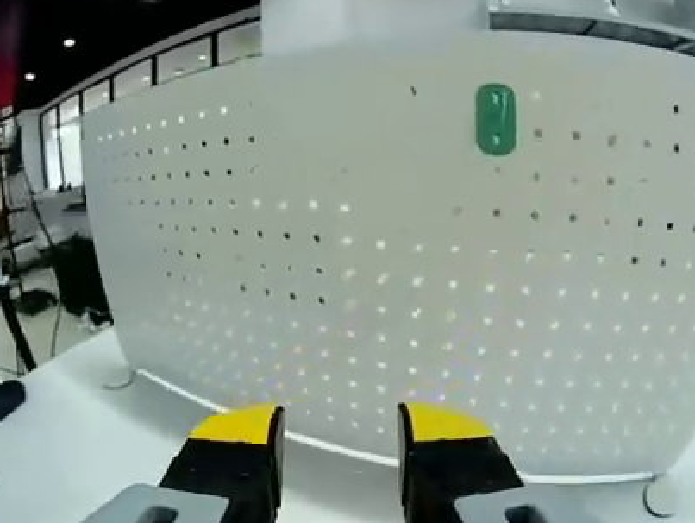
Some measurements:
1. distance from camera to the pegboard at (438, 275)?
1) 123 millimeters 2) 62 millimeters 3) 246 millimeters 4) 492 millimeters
3
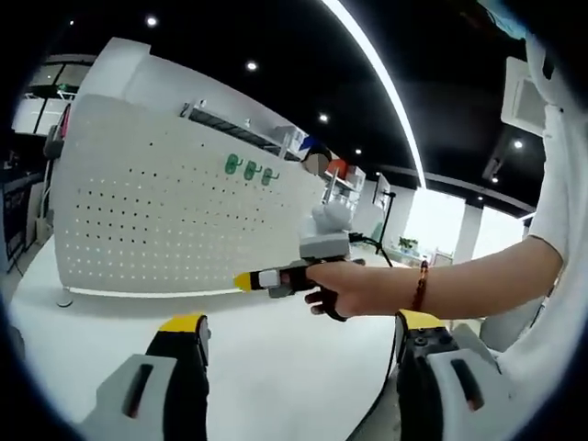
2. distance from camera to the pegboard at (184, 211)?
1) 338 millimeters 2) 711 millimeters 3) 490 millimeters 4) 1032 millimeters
1
